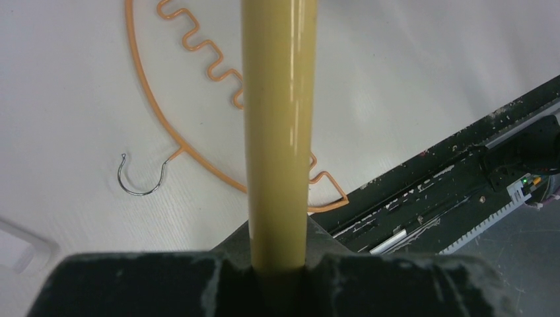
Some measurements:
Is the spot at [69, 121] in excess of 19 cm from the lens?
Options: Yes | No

Yes

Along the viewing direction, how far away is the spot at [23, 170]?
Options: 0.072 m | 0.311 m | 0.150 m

0.311 m

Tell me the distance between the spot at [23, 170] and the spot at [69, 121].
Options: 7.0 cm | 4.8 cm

7.0 cm

